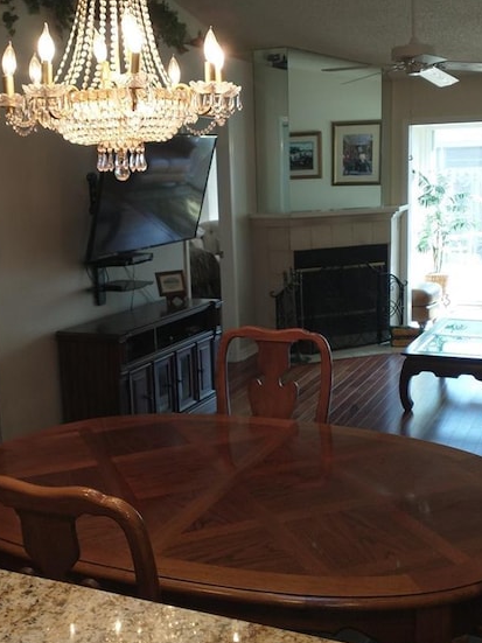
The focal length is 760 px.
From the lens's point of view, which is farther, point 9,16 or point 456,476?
point 9,16

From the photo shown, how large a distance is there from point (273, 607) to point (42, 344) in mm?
2896

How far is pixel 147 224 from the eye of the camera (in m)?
4.64

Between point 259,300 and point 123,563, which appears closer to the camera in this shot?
point 123,563

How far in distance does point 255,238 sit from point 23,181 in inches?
123

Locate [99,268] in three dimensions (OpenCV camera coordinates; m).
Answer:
(-0.85, -0.32, 4.60)

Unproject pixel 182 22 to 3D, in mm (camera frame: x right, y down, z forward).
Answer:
(-419, -2145, 5411)

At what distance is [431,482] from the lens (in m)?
2.06

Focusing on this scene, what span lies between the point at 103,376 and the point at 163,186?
1277 mm

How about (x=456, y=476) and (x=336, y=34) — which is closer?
(x=456, y=476)

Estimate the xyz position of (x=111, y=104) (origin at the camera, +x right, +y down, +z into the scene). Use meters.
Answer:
(-0.41, -0.68, 2.38)

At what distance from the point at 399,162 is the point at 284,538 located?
6287 mm

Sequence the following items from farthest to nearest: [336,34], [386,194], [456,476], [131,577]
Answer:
[386,194]
[336,34]
[456,476]
[131,577]

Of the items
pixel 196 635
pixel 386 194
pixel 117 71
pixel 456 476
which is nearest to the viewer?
pixel 196 635

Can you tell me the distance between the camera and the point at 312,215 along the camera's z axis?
6.76 m

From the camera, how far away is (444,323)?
5.98 m

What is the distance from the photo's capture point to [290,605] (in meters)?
1.55

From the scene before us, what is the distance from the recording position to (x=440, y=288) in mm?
8852

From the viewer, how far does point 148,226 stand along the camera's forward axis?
4.66m

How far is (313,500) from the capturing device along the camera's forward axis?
1.99 metres

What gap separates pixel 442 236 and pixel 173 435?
7257mm

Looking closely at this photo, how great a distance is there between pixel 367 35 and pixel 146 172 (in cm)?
266

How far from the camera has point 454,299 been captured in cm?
939
